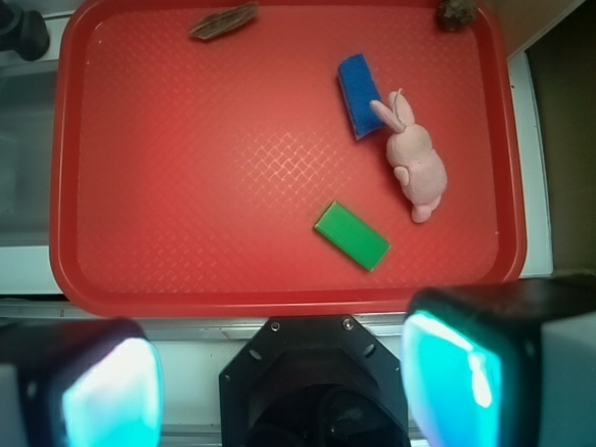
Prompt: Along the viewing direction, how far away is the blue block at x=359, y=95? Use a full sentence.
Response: From the look of it, the blue block at x=359, y=95 is 295 millimetres from the camera.

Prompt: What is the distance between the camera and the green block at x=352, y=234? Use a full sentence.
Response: The green block at x=352, y=234 sits 288 millimetres from the camera.

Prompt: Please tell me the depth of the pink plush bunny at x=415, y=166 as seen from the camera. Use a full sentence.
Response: Measured from the camera, the pink plush bunny at x=415, y=166 is 276 millimetres away.

